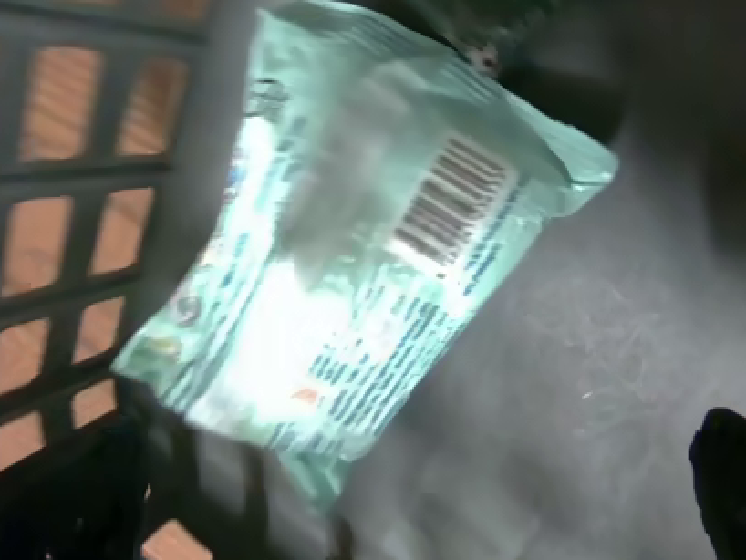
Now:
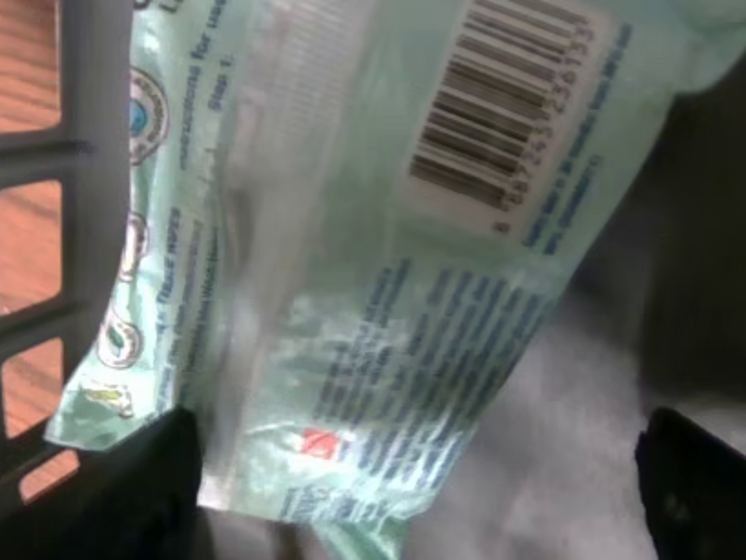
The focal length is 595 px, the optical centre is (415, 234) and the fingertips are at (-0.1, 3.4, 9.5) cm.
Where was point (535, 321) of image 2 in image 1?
[453, 334]
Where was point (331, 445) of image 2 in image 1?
[312, 396]
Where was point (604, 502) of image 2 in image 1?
[488, 472]
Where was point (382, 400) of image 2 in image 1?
[352, 369]
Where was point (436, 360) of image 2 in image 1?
[390, 349]
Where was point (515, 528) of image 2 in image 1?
[426, 485]
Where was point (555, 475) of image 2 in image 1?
[458, 448]
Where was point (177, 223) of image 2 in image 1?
[245, 241]
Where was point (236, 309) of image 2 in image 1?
[268, 299]
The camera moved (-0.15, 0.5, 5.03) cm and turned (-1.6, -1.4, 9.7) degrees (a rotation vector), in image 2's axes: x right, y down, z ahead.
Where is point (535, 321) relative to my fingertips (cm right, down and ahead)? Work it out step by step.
Same point in image 1: (453, 334)
Lens distortion: small
Corrected for the turn = (453, 334) rotated by (1.6, 1.4, -9.7) degrees = (482, 308)
Disparity in x = 482 − 535 = -53 px
Pixels from centre = 482 − 415 = 67 px
Depth = (focal length × move right − pixels from centre × move ahead) ÷ disparity = (595 × (-0.15) − 67 × 5.03) ÷ (-53) = (-89.25 − 337.01) ÷ (-53) = -426.26 ÷ (-53) = 8.0 cm
Right of the camera = (x − centre x) × depth ÷ focal length = (535 − 415) × 8.0 ÷ 595 = 1.6 cm
Down from the camera = (y − centre y) × depth ÷ focal length = (321 − 234) × 8.0 ÷ 595 = 1.2 cm
From the fingertips = (right, down, depth) − fingertips = (1.6, 1.2, 8.0) − (-0.1, 3.4, 9.5) = (1.7, -2.2, -1.5) cm
Between the fingers? no
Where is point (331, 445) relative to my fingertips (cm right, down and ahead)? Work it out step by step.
Same point in image 1: (312, 396)
Lens distortion: small
Corrected for the turn = (312, 396) rotated by (1.6, 1.4, -9.7) degrees = (355, 391)
Disparity in y = 391 − 445 = -54 px
Pixels from centre = 391 − 234 = 157 px
Depth = (focal length × move down − pixels from centre × move ahead) ÷ disparity = (595 × 0.5 − 157 × 5.03) ÷ (-54) = (297.5 − 789.71) ÷ (-54) = -492.21 ÷ (-54) = 9.1 cm
Right of the camera = (x − centre x) × depth ÷ focal length = (331 − 415) × 9.1 ÷ 595 = -1.3 cm
Down from the camera = (y − centre y) × depth ÷ focal length = (445 − 234) × 9.1 ÷ 595 = 3.2 cm
From the fingertips = (right, down, depth) − fingertips = (-1.3, 3.2, 9.1) − (-0.1, 3.4, 9.5) = (-1.2, -0.2, -0.4) cm
Between the fingers? yes
